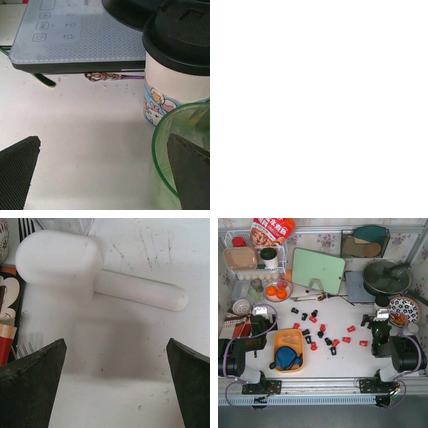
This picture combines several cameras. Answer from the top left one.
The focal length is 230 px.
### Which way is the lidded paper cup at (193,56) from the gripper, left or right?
Right

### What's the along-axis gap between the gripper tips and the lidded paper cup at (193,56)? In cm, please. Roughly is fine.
Around 6 cm

